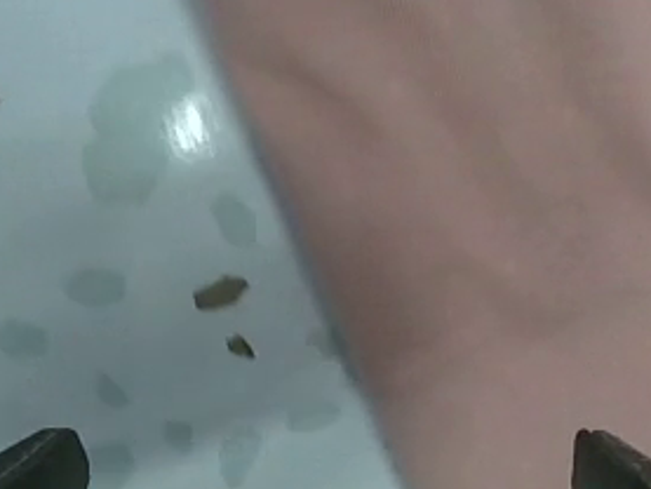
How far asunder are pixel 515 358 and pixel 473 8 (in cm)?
7.6

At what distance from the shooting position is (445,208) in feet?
0.595

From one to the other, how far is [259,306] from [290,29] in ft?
0.170

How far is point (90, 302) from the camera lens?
0.167 m

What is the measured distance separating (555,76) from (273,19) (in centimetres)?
5.7

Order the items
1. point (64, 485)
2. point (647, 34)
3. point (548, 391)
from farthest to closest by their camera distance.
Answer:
point (548, 391) > point (647, 34) > point (64, 485)

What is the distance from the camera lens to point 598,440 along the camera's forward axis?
133mm

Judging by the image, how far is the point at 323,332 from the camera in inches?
7.19

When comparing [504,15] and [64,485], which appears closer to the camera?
[64,485]

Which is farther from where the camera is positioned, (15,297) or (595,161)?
(595,161)

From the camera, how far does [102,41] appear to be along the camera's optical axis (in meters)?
0.153

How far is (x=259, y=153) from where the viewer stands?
0.167 m

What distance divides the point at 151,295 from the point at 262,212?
25 millimetres

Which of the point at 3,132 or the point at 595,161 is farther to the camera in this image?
the point at 595,161

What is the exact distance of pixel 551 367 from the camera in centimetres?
20.2

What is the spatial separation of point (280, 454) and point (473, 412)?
44 mm

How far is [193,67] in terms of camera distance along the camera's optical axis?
158 mm

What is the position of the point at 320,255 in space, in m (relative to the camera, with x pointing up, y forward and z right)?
(-0.002, 0.177, -0.001)

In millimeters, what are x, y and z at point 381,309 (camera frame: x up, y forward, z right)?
(-13, 185, 12)

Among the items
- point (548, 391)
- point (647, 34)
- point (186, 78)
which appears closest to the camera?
point (186, 78)

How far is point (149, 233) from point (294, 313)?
3.3 cm

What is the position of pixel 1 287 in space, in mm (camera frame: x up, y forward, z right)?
(-8, 161, -56)

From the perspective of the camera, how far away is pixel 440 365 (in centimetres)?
19.3
